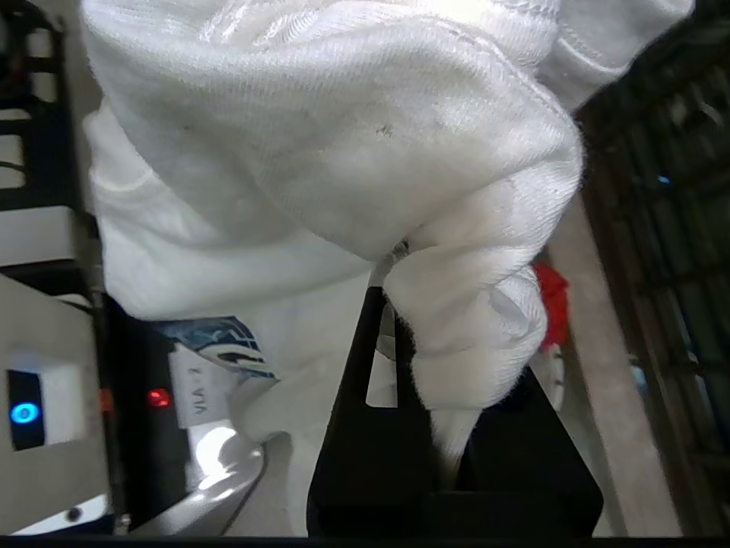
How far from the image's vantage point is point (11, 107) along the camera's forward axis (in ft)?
1.706

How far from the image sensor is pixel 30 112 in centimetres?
52.2

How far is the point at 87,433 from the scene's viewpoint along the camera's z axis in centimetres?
43.4

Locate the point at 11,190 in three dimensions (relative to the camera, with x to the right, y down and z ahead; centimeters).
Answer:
(-35.4, -8.4, 49.8)

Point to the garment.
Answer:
[349,137]

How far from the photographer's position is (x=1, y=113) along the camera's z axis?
1.704ft

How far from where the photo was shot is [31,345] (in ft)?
1.124

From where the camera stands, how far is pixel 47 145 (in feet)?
1.688

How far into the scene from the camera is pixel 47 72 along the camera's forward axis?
0.533 meters

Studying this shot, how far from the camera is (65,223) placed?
0.491 metres

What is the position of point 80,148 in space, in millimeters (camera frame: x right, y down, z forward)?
(-297, -131, 518)
